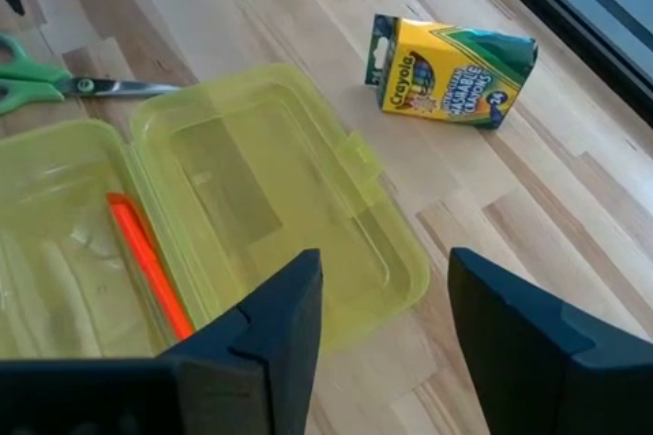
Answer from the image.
Query: How long is the crayon box in reality? Measure in centimetres. Round it. Digits only.
Result: 12
Query: will need to grip the crayon box, how wide is it
Measure in centimetres. Round it. Digits only.
Result: 7
Query: What's the camera depth reading for the orange pen? Measure in centimetres. Round it. Digits only.
Result: 31
Query: Estimate the camera's range to the crayon box. Measure in centimetres. Round it. Digits only.
Result: 32
